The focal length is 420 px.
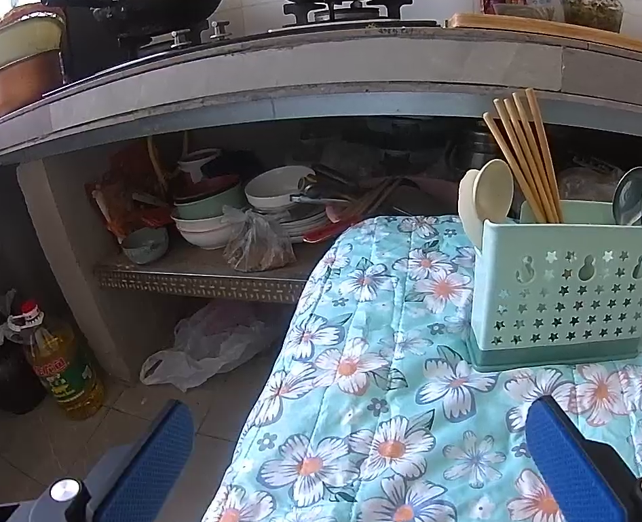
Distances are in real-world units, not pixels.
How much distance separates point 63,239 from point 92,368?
37.4 cm

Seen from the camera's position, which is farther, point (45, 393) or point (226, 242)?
point (45, 393)

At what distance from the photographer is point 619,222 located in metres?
0.320

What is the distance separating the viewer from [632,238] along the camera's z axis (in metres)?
0.277

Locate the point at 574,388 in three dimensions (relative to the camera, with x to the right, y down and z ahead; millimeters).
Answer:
(222, 110, 305)

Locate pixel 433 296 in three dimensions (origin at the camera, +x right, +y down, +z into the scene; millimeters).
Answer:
(123, 38, 445)

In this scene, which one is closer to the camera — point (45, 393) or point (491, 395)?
point (491, 395)

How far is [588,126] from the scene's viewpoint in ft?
1.456

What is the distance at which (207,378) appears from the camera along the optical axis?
3.384ft

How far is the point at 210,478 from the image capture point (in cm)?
79.6

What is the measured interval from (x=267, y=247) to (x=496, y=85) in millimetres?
505

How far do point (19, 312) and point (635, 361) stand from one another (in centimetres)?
121.2

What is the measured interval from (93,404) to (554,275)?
111.1 cm

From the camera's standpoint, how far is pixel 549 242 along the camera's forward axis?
0.953 feet

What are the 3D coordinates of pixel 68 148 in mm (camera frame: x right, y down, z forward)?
(-489, -221, 679)

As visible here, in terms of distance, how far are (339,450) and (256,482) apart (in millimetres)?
70

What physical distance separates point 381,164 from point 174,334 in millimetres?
778

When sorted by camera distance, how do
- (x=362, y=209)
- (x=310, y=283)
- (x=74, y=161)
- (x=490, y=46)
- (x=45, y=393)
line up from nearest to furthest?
1. (x=490, y=46)
2. (x=310, y=283)
3. (x=362, y=209)
4. (x=74, y=161)
5. (x=45, y=393)

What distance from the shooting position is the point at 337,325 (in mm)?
423

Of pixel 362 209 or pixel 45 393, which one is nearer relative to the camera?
pixel 362 209

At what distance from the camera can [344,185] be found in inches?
31.20

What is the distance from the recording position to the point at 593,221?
334 mm

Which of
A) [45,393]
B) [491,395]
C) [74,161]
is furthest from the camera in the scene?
[45,393]
